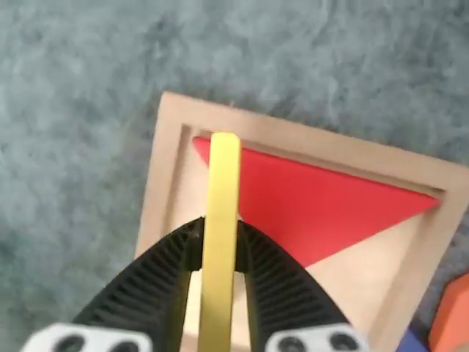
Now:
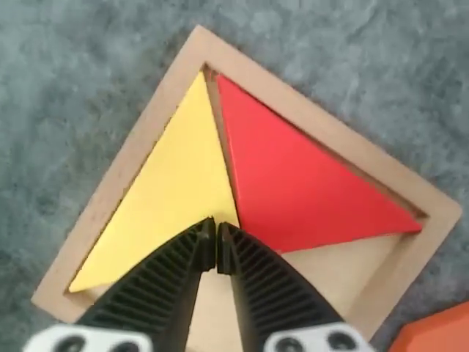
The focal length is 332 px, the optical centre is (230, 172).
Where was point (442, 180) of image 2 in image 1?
[454, 146]
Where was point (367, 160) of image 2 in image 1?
[367, 158]
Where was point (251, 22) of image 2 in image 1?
[213, 64]
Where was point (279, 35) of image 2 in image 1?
[244, 66]
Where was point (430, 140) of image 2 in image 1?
[430, 112]
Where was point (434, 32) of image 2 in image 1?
[404, 1]
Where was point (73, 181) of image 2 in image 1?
[116, 249]
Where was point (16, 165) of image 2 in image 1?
[67, 250]
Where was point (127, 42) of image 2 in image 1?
[111, 123]
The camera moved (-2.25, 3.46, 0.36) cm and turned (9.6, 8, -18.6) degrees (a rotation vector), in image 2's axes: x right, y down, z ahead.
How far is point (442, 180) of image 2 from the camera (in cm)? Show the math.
Match in image 1: (454, 146)
Lens distortion: small
Corrected for the turn = (454, 146) rotated by (-9.6, -8, 18.6) degrees = (384, 262)
Shift in y = 262 - 180 = 82 px
Pixels from centre = 262 - 172 = 90 px
Depth = (focal length * move down - pixels from centre * move ahead) / shift = (332 * 3.46 - 90 * 0.36) / 82 = (1148.72 - 32.4) / 82 = 1116.32 / 82 = 13.6 cm
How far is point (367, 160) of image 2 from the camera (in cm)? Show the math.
Match in image 1: (367, 158)
Lens distortion: small
Corrected for the turn = (367, 158) rotated by (-9.6, -8, 18.6) degrees = (306, 248)
Shift in y = 248 - 160 = 88 px
Pixels from centre = 248 - 172 = 76 px
Depth = (focal length * move down - pixels from centre * move ahead) / shift = (332 * 3.46 - 76 * 0.36) / 88 = (1148.72 - 27.36) / 88 = 1121.36 / 88 = 12.7 cm
